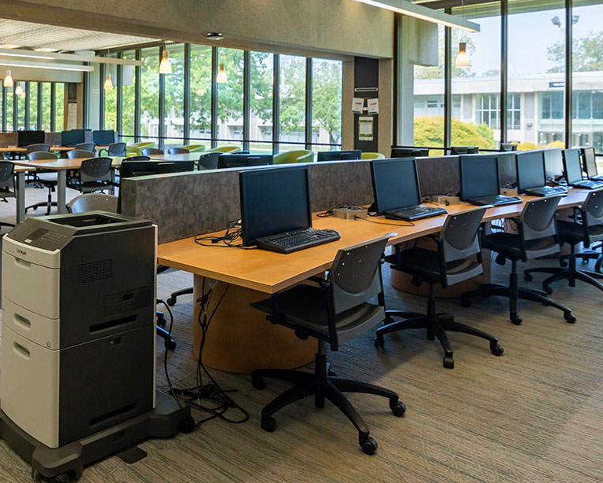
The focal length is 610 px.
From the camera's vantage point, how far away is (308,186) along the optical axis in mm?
3368

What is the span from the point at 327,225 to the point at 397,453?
159 centimetres

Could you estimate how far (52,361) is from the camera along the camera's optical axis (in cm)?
227

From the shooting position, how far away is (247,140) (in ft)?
38.8

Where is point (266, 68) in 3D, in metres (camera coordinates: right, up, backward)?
(-0.65, 3.22, -11.36)

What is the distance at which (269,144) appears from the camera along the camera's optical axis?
37.8 feet

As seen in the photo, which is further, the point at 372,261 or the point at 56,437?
the point at 372,261

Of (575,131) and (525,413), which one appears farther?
(575,131)

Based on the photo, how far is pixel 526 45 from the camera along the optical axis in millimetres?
8933

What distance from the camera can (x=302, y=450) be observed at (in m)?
2.60

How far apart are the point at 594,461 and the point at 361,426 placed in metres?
0.95

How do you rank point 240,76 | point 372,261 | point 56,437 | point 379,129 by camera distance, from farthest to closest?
point 240,76
point 379,129
point 372,261
point 56,437

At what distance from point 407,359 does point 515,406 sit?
740mm

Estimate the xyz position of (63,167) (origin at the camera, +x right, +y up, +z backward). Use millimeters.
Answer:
(-3124, 972, -8013)

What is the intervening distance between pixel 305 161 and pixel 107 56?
9.73 m

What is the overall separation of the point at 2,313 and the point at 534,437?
2.33 m

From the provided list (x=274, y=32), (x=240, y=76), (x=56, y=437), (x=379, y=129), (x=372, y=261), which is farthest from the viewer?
(x=240, y=76)

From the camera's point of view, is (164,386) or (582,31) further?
(582,31)

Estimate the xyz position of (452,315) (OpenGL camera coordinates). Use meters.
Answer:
(1.05, -0.51, -4.31)

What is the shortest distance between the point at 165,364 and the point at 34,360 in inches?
44.4

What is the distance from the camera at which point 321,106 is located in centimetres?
1077

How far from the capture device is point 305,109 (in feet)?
35.8

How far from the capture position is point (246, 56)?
38.0 ft
